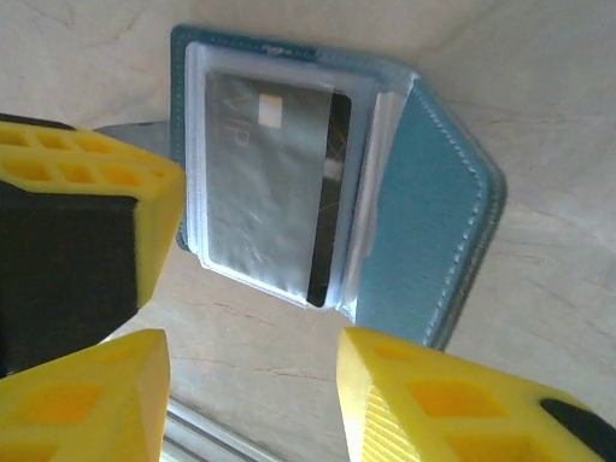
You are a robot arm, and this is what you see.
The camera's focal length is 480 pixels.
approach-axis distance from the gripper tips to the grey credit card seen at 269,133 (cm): 8.9
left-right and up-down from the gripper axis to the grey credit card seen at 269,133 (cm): right: 0.7 and up: 1.2
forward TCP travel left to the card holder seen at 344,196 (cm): 7.4
